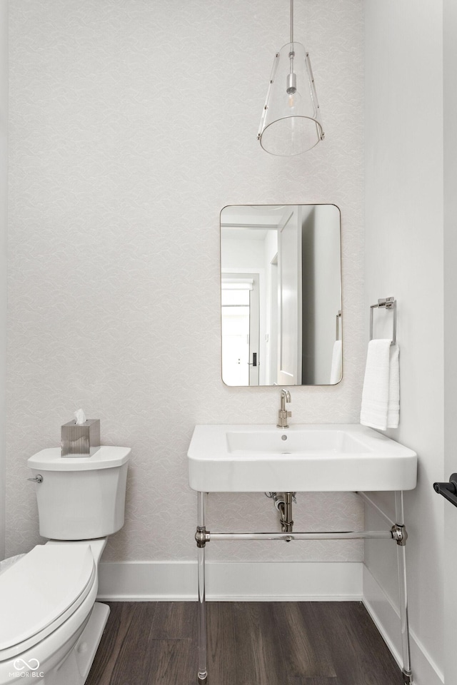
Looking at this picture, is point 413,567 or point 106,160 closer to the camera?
point 413,567

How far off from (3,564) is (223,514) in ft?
2.86

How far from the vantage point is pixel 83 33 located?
6.17ft

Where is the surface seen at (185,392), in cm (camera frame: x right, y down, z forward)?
(-19, 22, 189)

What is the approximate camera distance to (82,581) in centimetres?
127

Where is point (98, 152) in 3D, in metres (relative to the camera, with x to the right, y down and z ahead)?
(-0.57, -0.84, 1.89)

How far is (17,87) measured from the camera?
1879mm

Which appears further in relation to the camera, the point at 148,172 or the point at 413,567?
the point at 148,172

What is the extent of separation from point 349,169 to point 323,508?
1.51m

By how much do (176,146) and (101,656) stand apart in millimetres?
2022

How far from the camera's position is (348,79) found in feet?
6.19

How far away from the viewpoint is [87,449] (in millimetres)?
1674

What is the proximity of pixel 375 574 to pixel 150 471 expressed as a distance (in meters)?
1.03

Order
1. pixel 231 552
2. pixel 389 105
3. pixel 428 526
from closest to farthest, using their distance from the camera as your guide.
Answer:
pixel 428 526
pixel 389 105
pixel 231 552

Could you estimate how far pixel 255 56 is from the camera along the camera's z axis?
1881mm

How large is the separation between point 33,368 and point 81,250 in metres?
0.56

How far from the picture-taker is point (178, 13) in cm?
188

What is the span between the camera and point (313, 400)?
190 centimetres

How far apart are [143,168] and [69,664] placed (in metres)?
1.86

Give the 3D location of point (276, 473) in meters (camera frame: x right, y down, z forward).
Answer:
(0.15, 0.42, 1.35)

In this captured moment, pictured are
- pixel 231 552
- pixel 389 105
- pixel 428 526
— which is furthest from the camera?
pixel 231 552

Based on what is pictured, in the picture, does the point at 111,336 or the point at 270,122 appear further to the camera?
the point at 111,336

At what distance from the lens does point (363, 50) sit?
1.88m
